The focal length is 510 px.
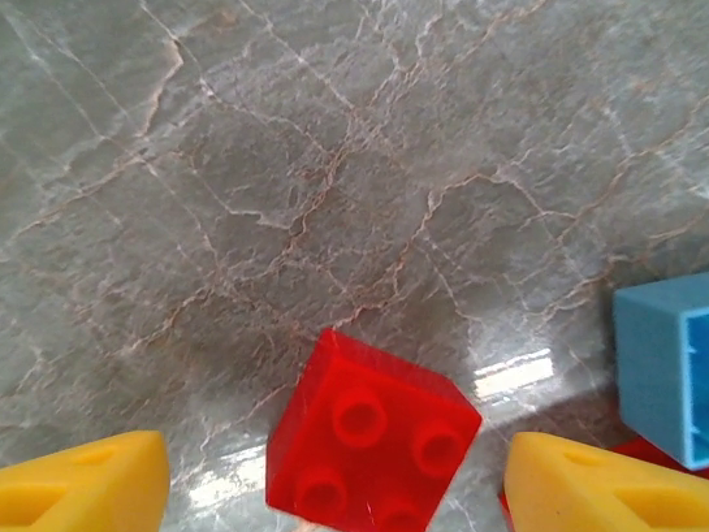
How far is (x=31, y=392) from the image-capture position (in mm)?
101

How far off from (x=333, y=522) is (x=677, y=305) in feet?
0.246

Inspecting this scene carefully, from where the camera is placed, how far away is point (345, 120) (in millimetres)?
102

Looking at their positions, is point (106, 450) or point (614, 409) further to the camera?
point (614, 409)

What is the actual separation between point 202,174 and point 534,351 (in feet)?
0.268

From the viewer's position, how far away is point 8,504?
6.9 centimetres

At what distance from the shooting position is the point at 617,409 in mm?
123

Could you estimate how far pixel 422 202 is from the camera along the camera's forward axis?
0.108 meters

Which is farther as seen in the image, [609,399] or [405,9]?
[609,399]

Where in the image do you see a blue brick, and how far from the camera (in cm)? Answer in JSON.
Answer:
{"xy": [687, 363], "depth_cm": 9.5}

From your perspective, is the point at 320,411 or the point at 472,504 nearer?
the point at 320,411

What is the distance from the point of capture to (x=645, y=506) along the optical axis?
0.239 feet

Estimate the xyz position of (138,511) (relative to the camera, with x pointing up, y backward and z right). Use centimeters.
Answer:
(-4.0, -8.0, -3.5)

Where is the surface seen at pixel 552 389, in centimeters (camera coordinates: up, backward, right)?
(-2.8, -12.0, 4.5)

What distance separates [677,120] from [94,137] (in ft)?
0.398

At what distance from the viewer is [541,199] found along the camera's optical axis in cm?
11.2

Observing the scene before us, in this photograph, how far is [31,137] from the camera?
0.094 m

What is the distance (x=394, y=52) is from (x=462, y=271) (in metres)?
0.047
